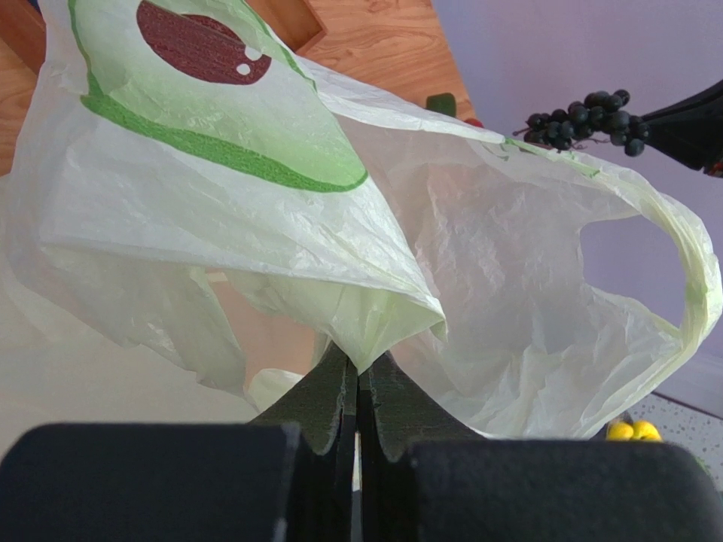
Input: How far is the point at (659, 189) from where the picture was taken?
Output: 29.6 inches
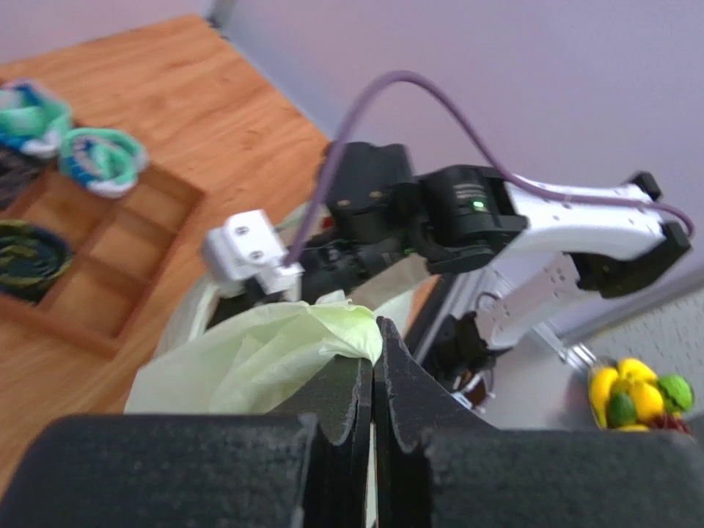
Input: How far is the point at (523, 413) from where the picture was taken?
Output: 34.1 inches
